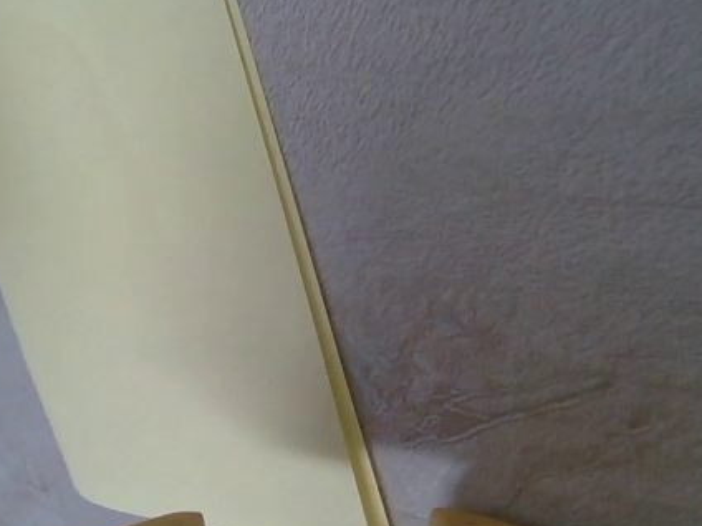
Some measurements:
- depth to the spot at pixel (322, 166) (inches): 3.4
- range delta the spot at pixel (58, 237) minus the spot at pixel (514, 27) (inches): 2.5
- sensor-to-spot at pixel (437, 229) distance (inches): 3.1
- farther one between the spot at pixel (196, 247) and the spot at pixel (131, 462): spot at pixel (131, 462)
